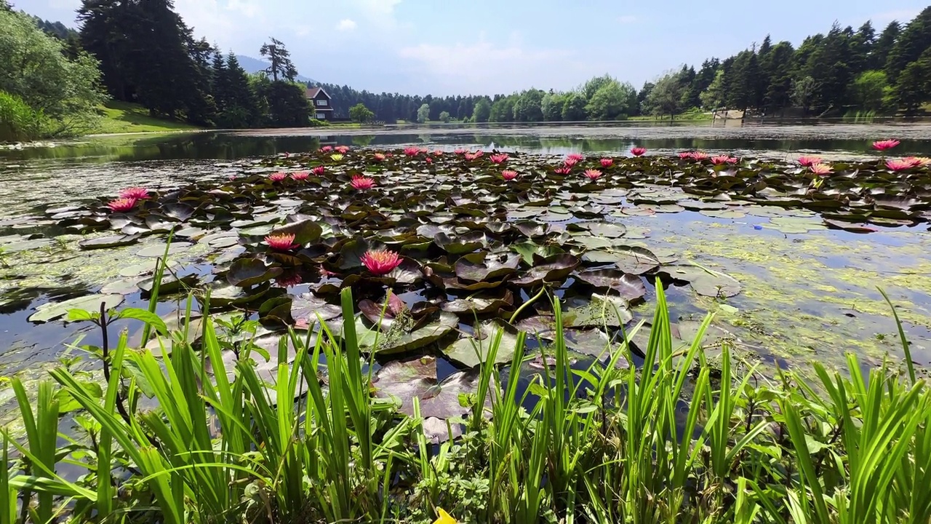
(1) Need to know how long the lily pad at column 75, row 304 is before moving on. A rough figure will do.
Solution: About 23 centimeters
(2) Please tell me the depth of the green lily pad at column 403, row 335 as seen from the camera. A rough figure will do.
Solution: About 109 centimeters
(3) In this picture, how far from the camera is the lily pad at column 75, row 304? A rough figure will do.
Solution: About 114 centimeters
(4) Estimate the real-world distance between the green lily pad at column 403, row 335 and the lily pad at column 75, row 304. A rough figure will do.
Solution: About 78 centimeters
